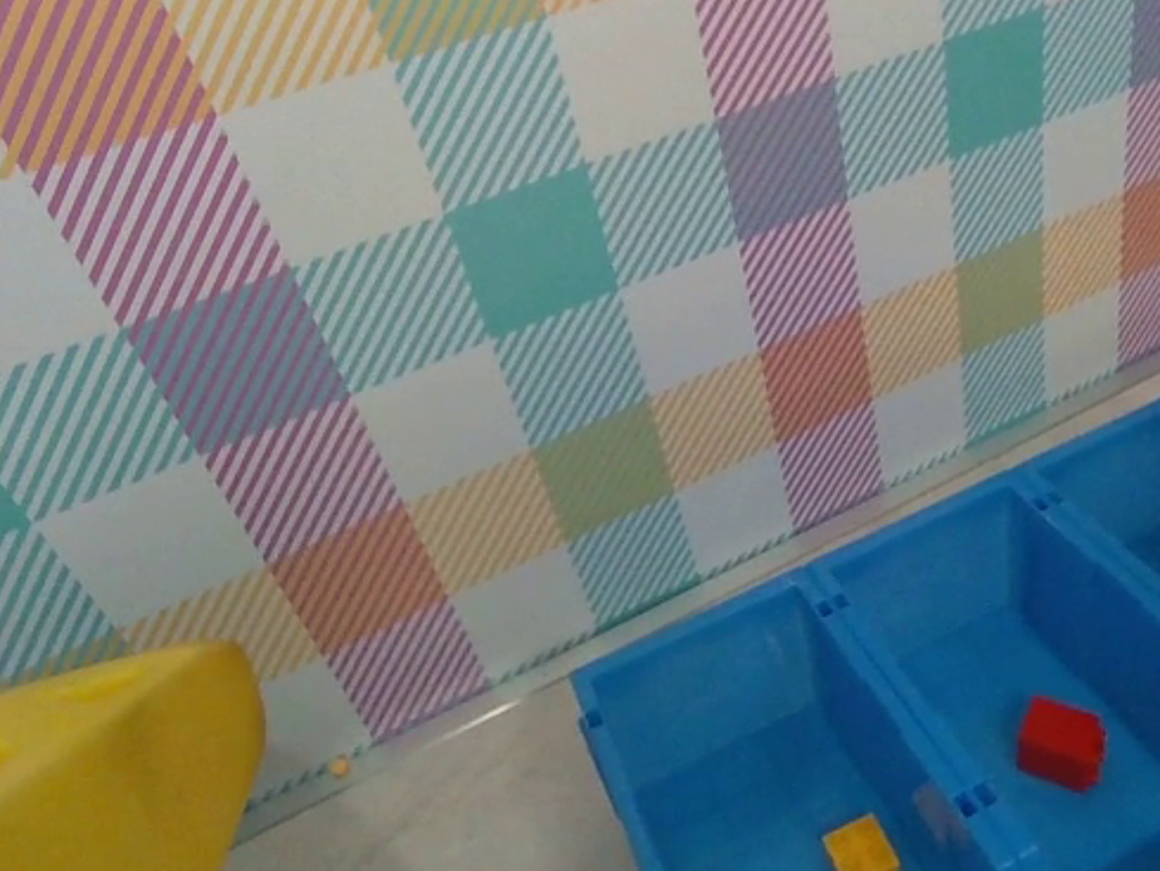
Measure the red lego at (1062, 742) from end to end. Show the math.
Physical span ≈ 4.1 cm
Opposite edges: (1052, 779), (1073, 708)
Span in pixels = √((1073 - 1052)² + (779 - 708)²) = 74 px
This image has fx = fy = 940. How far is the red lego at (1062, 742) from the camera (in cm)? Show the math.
Distance from the camera = focal length × physical span / span in pixels = 940 × 4.1 / 74 = 52.1 cm
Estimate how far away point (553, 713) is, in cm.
64.8
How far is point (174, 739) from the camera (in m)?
0.080
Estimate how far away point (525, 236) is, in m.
0.557
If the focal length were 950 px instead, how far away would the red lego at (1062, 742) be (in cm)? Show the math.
Distance from the camera = focal length × physical span / span in pixels = 950 × 4.1 / 74 = 52.6 cm
